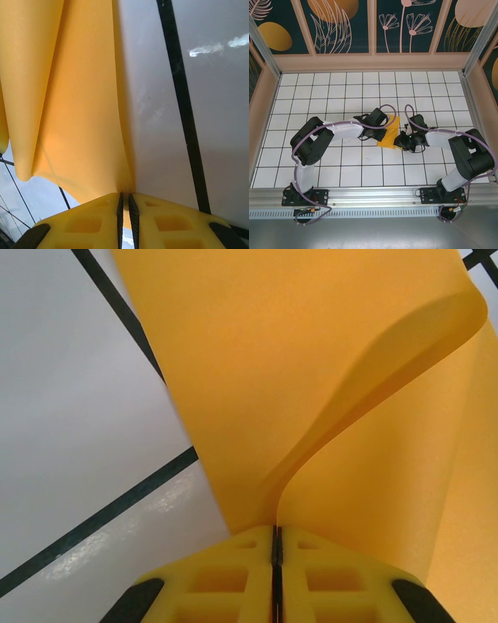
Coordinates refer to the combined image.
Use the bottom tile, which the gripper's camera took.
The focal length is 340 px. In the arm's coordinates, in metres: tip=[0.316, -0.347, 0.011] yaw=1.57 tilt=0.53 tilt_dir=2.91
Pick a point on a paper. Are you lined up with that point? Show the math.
Paper: pixel (300, 356)
Going straight down, the gripper lands at: (277, 540)
Offset right in the picture ≈ 0.006 m
Offset up in the picture ≈ 0.052 m
Picture right, in the arm's axes = (cos(yaw), sin(yaw)) = (cos(1.57), sin(1.57)) = (0.001, 1.000)
Picture up, in the arm's axes = (-sin(yaw), cos(yaw)) = (-1.000, 0.001)
Move = offset right × picture right + offset up × picture up = 0.006 × (0.001, 1.000) + 0.052 × (-1.000, 0.001) = (-0.052, 0.006) m
New position = tip + move = (0.316, -0.347) + (-0.052, 0.006) = (0.264, -0.341) m
Distance to move = √((-0.052)² + 0.006²) = 0.052 m
Lined up (within 0.02 m)? 0.052 ≥ 0.02, so no
